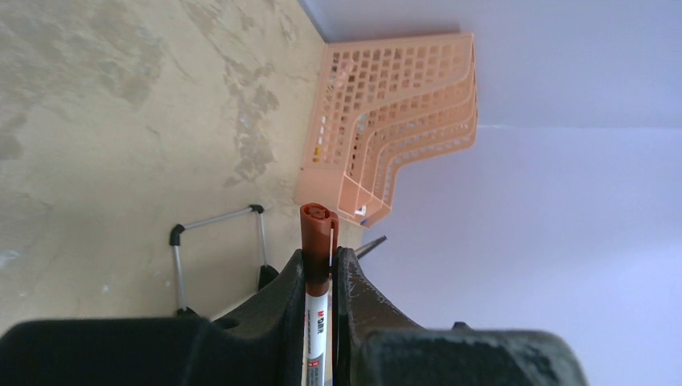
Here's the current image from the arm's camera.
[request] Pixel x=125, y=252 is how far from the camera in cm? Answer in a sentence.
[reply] Pixel x=125, y=252 sits about 34.5 cm away.
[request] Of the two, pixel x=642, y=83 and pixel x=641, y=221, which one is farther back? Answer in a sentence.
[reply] My answer is pixel x=641, y=221.
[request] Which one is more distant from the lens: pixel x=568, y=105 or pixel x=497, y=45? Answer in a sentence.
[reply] Pixel x=568, y=105 is the farther one.
